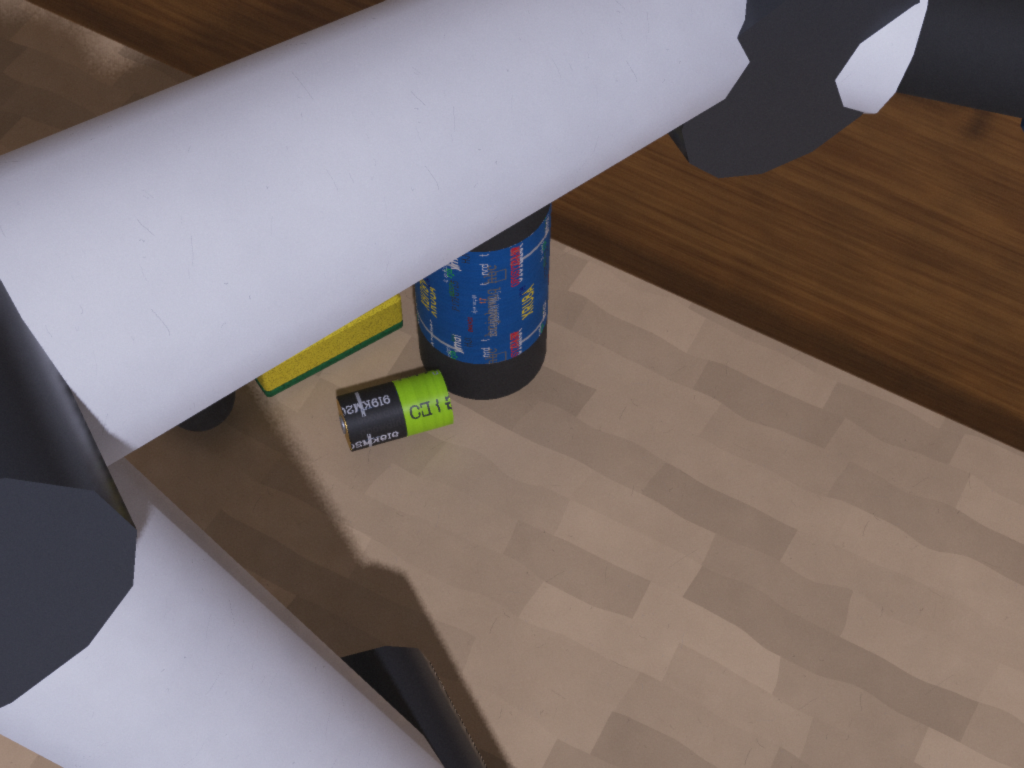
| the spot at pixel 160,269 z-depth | 468 mm |
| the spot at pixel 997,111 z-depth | 784 mm |
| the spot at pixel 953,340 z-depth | 1557 mm |
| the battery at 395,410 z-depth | 1083 mm |
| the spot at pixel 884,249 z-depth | 1510 mm |
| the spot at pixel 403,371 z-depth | 1132 mm |
